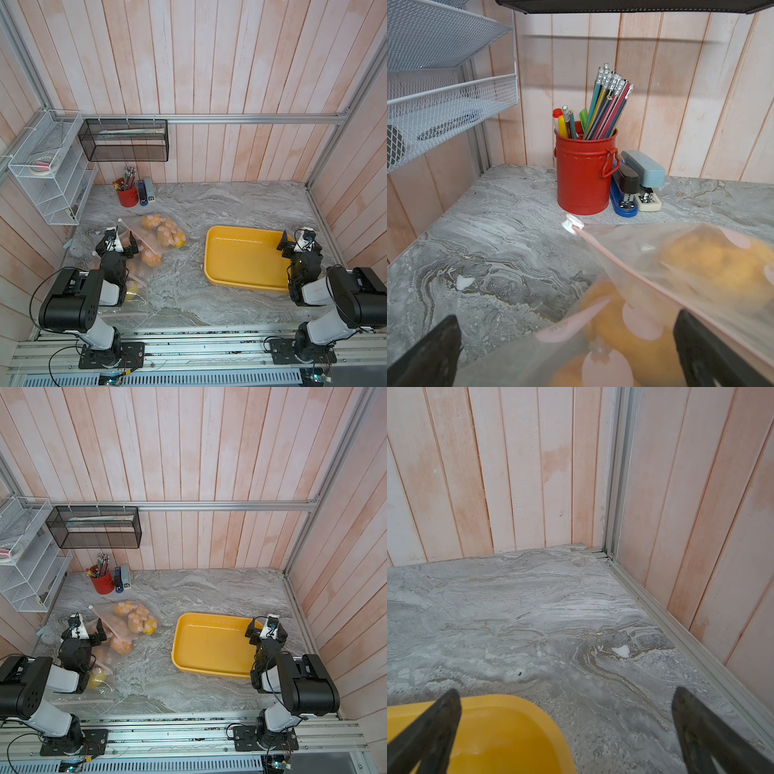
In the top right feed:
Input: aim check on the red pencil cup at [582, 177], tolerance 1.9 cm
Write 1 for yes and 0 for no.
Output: 0
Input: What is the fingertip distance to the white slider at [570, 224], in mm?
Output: approx. 231 mm
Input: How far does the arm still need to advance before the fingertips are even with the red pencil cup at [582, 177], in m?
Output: approx. 0.228 m
